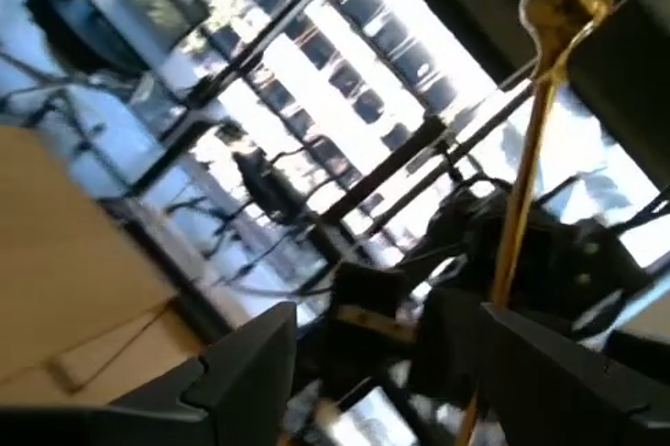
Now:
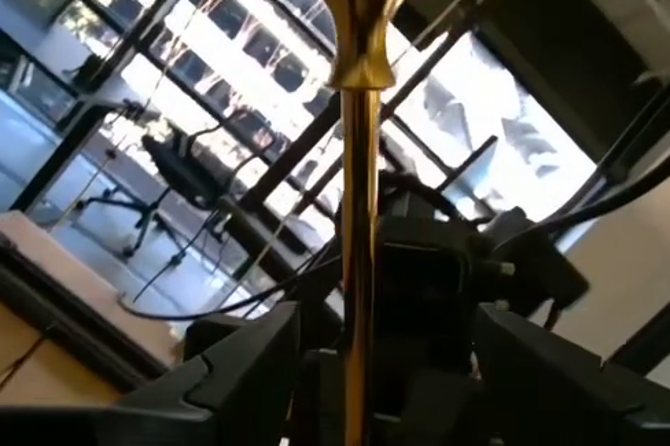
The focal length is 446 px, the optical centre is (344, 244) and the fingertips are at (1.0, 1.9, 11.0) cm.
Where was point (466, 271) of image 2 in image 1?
[558, 246]
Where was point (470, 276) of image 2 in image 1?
[561, 251]
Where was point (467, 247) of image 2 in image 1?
[560, 229]
